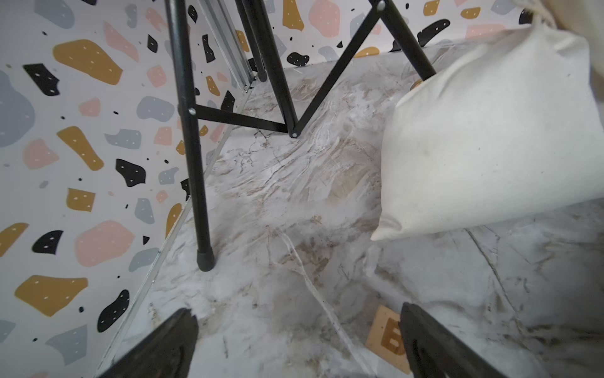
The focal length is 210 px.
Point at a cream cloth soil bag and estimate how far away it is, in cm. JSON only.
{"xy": [494, 145], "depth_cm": 12.8}
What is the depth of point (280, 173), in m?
0.30
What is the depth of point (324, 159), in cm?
29.0
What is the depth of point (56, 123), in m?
0.23
